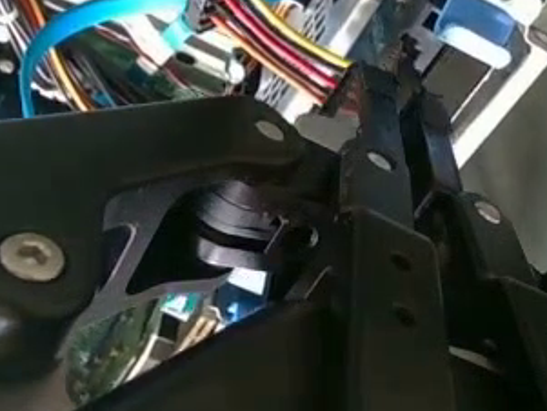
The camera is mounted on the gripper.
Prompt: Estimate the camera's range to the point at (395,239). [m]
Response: 0.095 m

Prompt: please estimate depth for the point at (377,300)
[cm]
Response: 8.2 cm

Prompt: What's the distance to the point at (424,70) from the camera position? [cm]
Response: 16.2 cm

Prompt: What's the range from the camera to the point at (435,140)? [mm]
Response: 140 mm

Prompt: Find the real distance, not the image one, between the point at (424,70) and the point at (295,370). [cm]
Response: 10.2 cm

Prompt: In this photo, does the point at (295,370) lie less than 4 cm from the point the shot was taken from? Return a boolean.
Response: False

